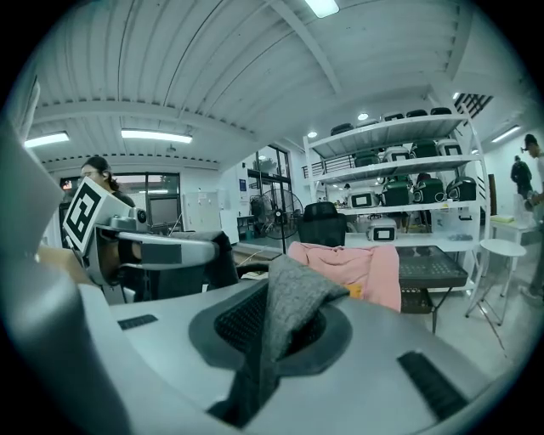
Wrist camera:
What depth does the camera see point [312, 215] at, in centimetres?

133

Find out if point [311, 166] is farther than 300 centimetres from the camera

No

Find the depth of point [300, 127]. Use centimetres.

216

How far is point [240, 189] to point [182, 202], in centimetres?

208

